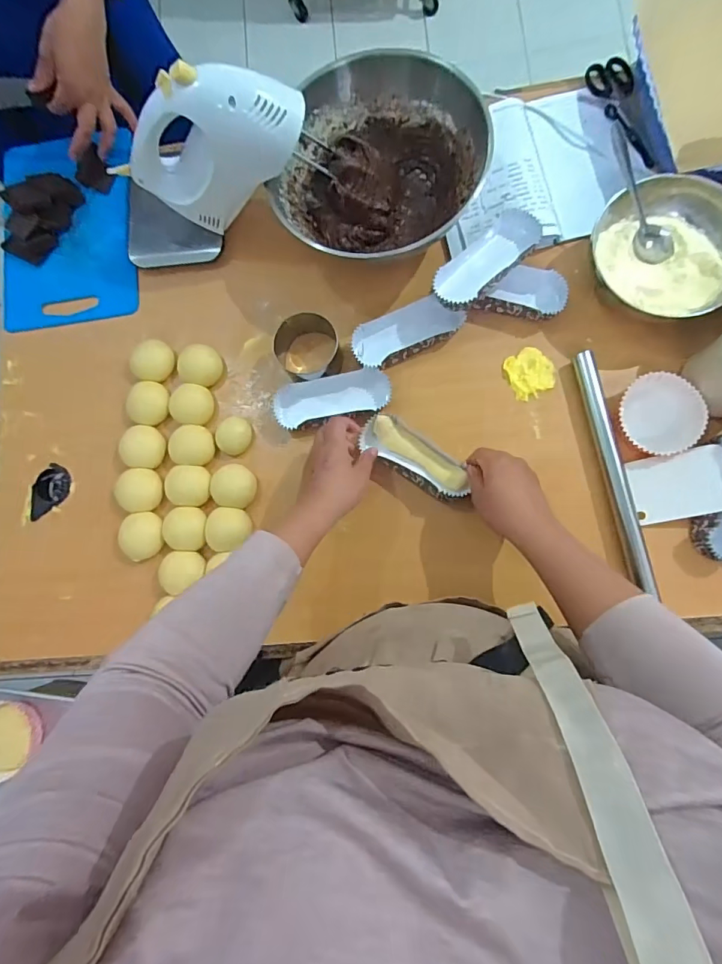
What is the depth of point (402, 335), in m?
0.589
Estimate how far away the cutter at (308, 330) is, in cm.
59.3
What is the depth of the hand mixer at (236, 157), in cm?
55.2
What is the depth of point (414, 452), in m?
0.550
